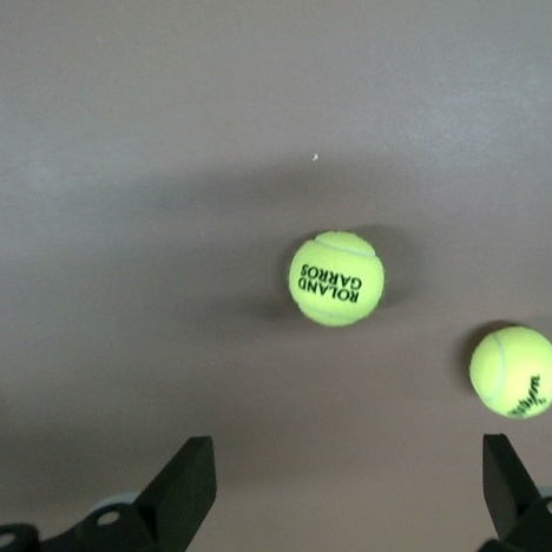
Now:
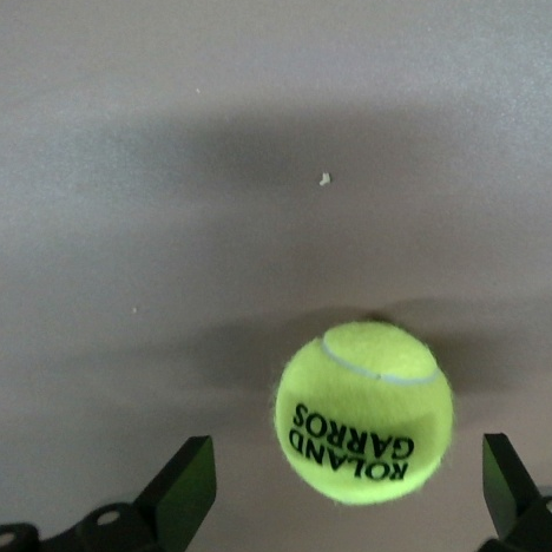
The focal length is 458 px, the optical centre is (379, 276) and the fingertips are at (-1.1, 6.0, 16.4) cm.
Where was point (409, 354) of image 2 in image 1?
[360, 242]
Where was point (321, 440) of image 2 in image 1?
[315, 279]
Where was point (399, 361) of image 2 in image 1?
[354, 244]
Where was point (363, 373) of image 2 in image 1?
[336, 247]
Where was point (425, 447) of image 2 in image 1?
[368, 286]
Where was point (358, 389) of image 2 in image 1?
[333, 254]
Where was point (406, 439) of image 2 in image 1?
[357, 278]
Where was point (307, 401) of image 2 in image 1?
[308, 262]
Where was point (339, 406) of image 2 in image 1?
[324, 262]
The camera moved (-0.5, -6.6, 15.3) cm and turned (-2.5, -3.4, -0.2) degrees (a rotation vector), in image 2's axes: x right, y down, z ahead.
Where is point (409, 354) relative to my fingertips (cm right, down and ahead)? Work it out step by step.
Same point in image 1: (360, 242)
Lens distortion: small
With the camera's turn undone = (360, 242) rotated by (2.5, 3.4, 0.2) degrees = (387, 222)
Shift in y = 222 - 354 = -132 px
Pixels from centre = 222 - 276 = -54 px
Depth = (focal length × move down - pixels from centre × move ahead) / shift = (458 × (-6.6) - (-54) × 15.3) / (-132) = (-3022.8 - (-826.2)) / (-132) = -2196.6 / (-132) = 16.6 cm
Right of the camera = (x - centre x) × depth / focal length = (409 - 379) × 16.6 / 458 = 1.1 cm
Down from the camera = (y - centre y) × depth / focal length = (354 - 276) × 16.6 / 458 = 2.8 cm
From the fingertips = (right, down, depth) - fingertips = (1.1, 2.8, 16.6) - (-1.1, 6.0, 16.4) = (2.2, -3.2, 0.2) cm
Between the fingers? no
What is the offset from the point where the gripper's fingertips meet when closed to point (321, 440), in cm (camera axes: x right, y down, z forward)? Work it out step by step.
Same point in image 1: (315, 279)
Lens distortion: small
With the camera's turn undone = (315, 279) rotated by (2.5, 3.4, 0.2) degrees = (343, 259)
Shift in y = 259 - 440 = -181 px
Pixels from centre = 259 - 276 = -17 px
Depth = (focal length × move down - pixels from centre × move ahead) / shift = (458 × (-6.6) - (-17) × 15.3) / (-181) = (-3022.8 - (-260.1)) / (-181) = -2762.7 / (-181) = 15.3 cm
Right of the camera = (x - centre x) × depth / focal length = (321 - 379) × 15.3 / 458 = -1.9 cm
Down from the camera = (y - centre y) × depth / focal length = (440 - 276) × 15.3 / 458 = 5.5 cm
From the fingertips = (right, down, depth) - fingertips = (-1.9, 5.5, 15.3) - (-1.1, 6.0, 16.4) = (-0.8, -0.5, -1.1) cm
Between the fingers? yes
